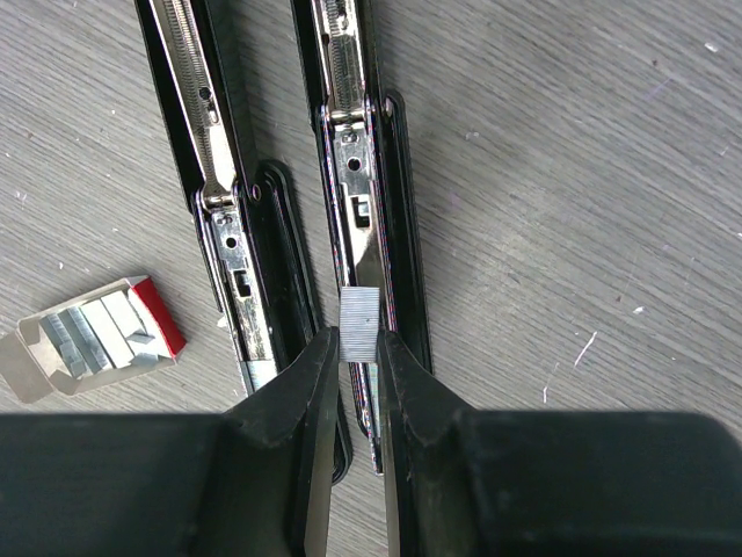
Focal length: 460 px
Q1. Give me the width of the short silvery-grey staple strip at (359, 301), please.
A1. 0.012 metres

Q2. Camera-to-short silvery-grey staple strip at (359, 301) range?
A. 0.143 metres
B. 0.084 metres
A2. A

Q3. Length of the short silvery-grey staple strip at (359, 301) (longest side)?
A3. 0.023 metres

